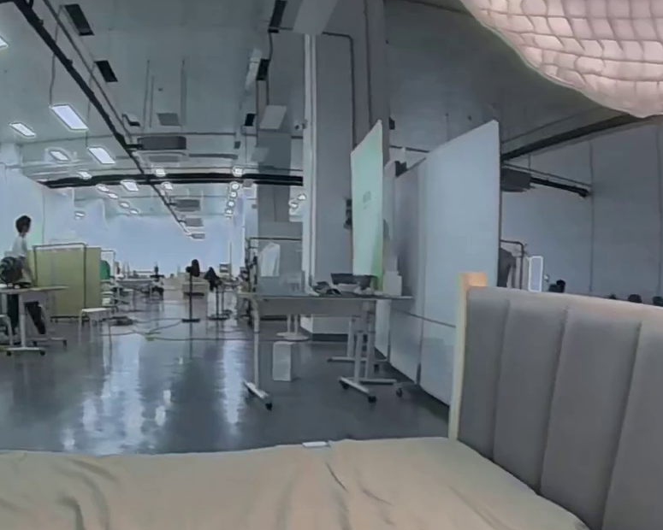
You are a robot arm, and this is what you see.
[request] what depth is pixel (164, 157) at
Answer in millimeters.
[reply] It's 7598 mm away.
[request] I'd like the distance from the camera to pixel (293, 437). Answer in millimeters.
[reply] 2493 mm from the camera.
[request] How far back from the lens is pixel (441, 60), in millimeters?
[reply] Around 7511 mm.
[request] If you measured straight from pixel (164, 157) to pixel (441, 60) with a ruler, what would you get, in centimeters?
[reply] Around 469.3 cm, point to point.
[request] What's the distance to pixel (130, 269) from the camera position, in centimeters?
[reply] Roughly 696.8 cm from the viewpoint.
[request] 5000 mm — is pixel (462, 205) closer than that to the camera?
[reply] Yes
